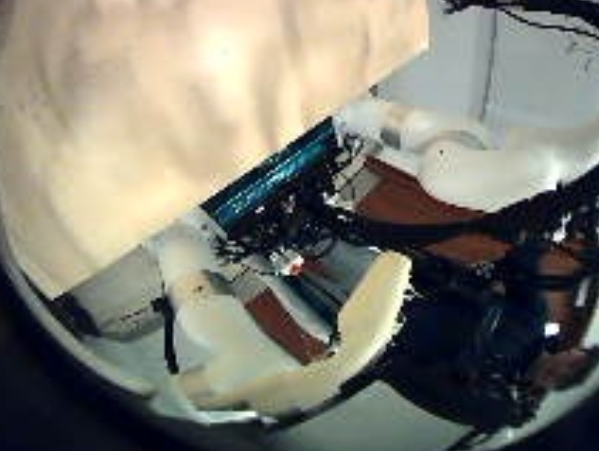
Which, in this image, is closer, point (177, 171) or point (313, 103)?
point (177, 171)

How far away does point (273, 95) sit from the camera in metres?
0.286

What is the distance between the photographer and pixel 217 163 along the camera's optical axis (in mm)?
316

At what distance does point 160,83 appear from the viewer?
20.2cm

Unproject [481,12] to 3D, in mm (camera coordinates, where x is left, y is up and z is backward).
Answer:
(-808, 793, -383)

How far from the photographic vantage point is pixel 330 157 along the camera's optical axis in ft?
1.704

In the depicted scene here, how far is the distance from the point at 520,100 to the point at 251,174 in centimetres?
123.3

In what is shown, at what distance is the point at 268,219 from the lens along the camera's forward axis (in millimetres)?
563

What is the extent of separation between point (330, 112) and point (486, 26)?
95.6 centimetres

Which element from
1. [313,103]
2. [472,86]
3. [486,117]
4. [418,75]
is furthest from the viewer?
[418,75]

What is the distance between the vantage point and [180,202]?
328mm

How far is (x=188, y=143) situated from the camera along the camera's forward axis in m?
0.273

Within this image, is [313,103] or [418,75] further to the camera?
[418,75]

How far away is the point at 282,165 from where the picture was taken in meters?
0.448

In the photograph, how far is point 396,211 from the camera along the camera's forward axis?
1.619 meters

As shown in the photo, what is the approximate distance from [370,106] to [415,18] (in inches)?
12.71

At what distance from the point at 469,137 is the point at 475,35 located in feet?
2.875

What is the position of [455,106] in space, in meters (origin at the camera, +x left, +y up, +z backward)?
(-0.903, 0.575, -0.909)

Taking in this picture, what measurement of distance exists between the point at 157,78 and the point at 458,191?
43.3 centimetres

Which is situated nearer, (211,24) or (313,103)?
(211,24)

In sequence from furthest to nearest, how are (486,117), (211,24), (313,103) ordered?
(486,117)
(313,103)
(211,24)

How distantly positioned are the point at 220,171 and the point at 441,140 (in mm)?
359

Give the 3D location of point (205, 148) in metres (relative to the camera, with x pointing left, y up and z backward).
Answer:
(0.134, 0.091, -0.292)
